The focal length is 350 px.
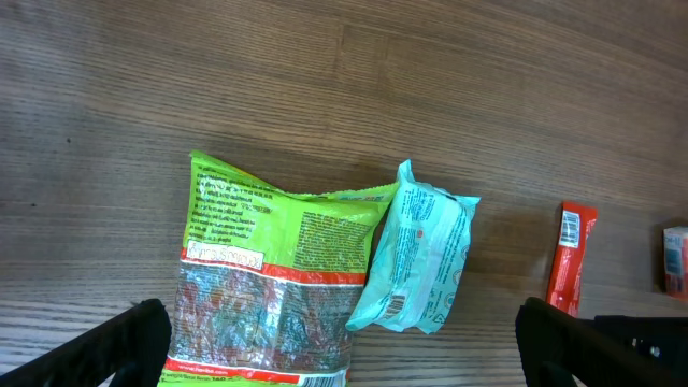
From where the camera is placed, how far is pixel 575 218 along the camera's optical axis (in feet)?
1.088

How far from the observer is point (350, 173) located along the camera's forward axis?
0.271 meters

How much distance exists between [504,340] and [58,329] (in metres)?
0.347

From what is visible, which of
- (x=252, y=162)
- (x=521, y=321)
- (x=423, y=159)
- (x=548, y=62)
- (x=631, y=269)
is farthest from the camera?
(x=631, y=269)

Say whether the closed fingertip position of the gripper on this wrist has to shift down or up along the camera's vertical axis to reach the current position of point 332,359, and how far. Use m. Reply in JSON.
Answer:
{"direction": "down", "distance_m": 0.083}

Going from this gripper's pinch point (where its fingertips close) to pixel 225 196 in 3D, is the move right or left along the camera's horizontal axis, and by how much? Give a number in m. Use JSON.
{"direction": "left", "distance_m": 0.075}

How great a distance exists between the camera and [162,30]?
0.232 m

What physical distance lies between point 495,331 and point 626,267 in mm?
165

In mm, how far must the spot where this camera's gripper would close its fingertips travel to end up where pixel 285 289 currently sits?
146

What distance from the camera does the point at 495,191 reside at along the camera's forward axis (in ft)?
1.007

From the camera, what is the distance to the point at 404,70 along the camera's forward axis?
0.916 feet

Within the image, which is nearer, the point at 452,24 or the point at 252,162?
the point at 252,162

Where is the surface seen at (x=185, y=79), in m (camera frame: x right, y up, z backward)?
(-0.109, 0.079, -0.237)

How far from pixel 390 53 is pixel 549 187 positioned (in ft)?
0.632

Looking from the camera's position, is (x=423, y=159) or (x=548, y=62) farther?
(x=548, y=62)

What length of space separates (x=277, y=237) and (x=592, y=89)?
326mm

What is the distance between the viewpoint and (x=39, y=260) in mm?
219

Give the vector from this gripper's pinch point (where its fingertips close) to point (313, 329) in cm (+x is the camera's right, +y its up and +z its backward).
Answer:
(-2.1, -5.9, -14.4)

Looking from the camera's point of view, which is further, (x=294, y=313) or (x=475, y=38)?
(x=475, y=38)

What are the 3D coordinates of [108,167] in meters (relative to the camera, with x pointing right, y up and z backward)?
(-0.156, 0.018, -0.227)

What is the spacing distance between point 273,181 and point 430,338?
18.6cm

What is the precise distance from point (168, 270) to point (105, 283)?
39 mm

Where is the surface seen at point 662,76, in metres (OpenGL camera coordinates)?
(0.326, 0.121, -0.355)

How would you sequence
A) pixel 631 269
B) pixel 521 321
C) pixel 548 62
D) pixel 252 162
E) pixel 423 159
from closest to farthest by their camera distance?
1. pixel 521 321
2. pixel 252 162
3. pixel 423 159
4. pixel 548 62
5. pixel 631 269

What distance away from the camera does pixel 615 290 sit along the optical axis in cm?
35.1

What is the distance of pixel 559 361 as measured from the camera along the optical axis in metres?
0.078

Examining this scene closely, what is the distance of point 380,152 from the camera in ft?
0.907
